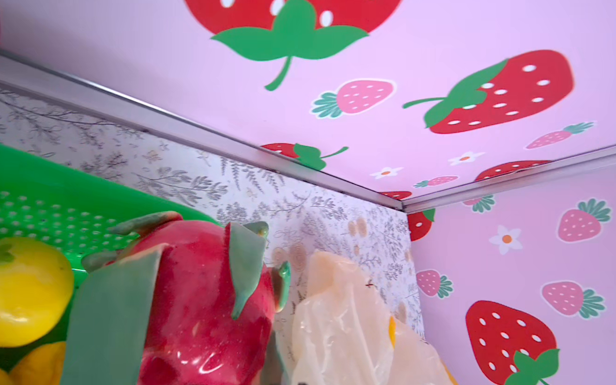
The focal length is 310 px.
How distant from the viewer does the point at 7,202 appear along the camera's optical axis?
155 millimetres

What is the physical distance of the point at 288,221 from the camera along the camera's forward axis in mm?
449

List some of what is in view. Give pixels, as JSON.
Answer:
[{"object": "pink dragon fruit", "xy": [203, 315]}]

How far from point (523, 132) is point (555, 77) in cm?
15.5

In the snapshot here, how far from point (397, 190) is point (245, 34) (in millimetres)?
587

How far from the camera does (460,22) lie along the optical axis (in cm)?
30.3

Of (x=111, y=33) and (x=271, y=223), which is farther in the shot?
(x=271, y=223)

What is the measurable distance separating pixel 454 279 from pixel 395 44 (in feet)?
2.171

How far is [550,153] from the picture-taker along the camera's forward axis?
0.663m

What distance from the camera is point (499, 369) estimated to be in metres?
0.711

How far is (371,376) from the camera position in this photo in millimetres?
315

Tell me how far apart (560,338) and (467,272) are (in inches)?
8.12

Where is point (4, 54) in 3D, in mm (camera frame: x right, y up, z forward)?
(-243, 103, 244)

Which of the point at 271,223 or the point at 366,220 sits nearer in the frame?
the point at 271,223

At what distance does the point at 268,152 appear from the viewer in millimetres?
475

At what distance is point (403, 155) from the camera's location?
0.575 metres

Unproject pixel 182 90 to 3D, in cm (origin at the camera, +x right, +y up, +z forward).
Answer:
(-13.0, 9.7, 32.3)
